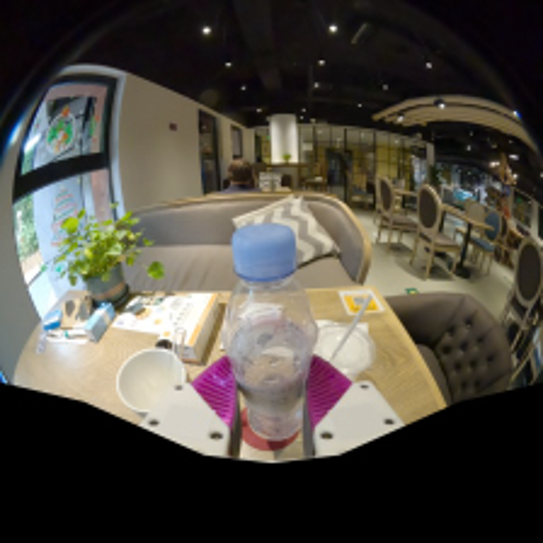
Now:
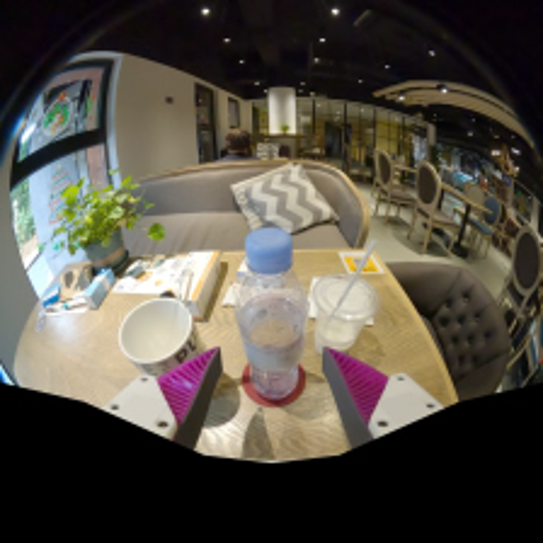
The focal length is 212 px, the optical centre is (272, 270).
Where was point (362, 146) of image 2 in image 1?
[363, 172]
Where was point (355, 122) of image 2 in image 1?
[355, 148]
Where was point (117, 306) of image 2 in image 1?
[117, 342]
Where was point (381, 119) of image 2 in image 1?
[381, 143]
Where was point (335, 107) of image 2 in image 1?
[336, 134]
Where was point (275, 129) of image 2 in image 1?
[277, 158]
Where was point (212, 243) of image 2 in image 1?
[212, 280]
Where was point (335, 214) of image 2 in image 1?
[337, 247]
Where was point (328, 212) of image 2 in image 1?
[330, 245]
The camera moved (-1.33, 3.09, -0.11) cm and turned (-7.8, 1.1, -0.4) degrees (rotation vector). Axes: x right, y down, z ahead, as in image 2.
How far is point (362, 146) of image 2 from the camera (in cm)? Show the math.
In image 1: (363, 172)
Lens distortion: too large to triangulate
Depth ≈ 503.2 cm
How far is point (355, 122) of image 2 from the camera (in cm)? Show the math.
In image 1: (355, 148)
Lens distortion: too large to triangulate
Depth ≈ 464.7 cm
